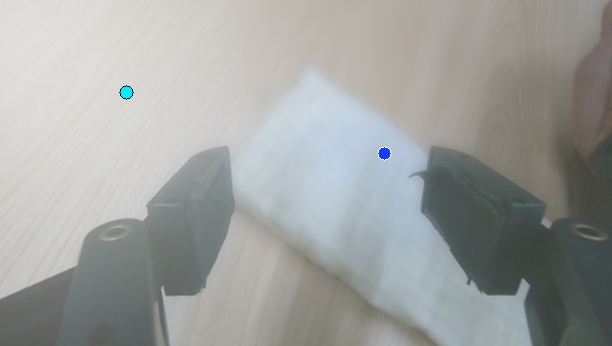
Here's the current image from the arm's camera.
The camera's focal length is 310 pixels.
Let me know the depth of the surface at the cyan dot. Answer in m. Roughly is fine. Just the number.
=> 0.17
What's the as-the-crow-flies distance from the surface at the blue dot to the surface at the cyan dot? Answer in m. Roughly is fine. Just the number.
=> 0.15
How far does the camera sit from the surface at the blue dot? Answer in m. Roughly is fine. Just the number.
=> 0.17
